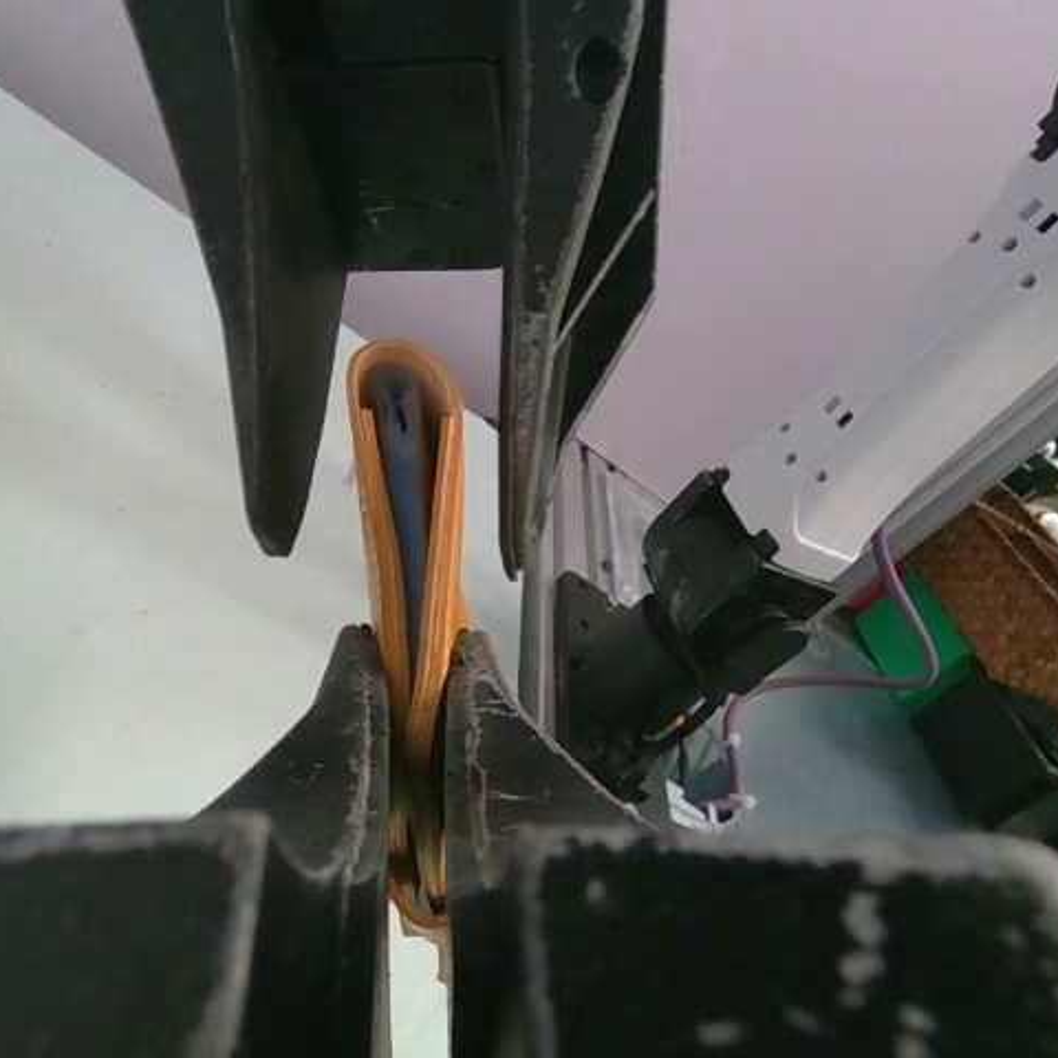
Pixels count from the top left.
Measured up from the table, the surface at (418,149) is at 23.8 cm.
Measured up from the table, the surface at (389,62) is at 24.9 cm.
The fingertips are 19.7 cm off the table.
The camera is 28.4 cm above the table.
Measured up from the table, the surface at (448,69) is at 25.4 cm.
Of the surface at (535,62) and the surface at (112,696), the surface at (112,696) is lower.
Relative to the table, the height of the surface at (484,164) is 24.3 cm.
